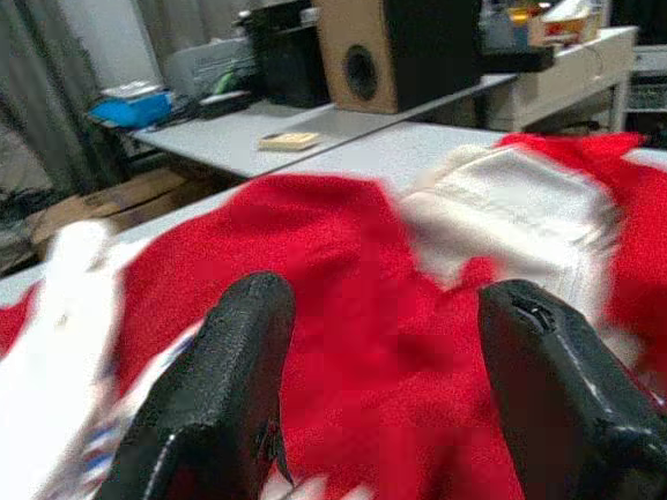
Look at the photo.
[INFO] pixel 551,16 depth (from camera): 122.5 centimeters
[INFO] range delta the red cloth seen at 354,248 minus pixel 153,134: -93.9 centimeters
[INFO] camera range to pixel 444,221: 31.0 centimeters
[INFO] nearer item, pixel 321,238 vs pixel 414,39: Pixel 321,238
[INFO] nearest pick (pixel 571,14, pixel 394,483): Pixel 394,483
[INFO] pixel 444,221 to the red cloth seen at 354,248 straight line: 7.2 centimeters
